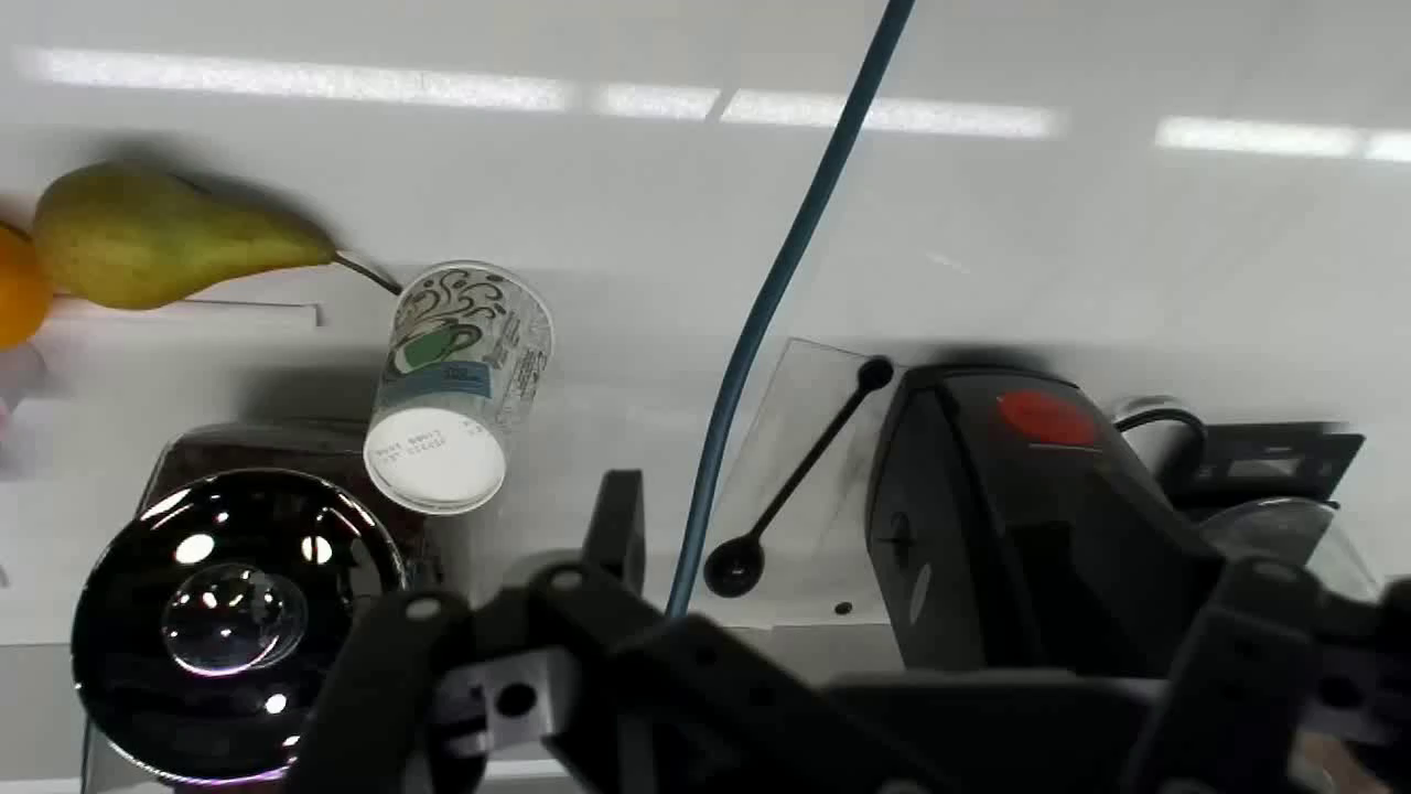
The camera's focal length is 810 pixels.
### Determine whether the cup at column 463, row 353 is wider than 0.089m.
no

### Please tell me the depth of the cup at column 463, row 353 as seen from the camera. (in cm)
approx. 36.8cm

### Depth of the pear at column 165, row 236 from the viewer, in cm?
approx. 35.2cm

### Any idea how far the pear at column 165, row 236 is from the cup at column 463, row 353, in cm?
approx. 13.5cm

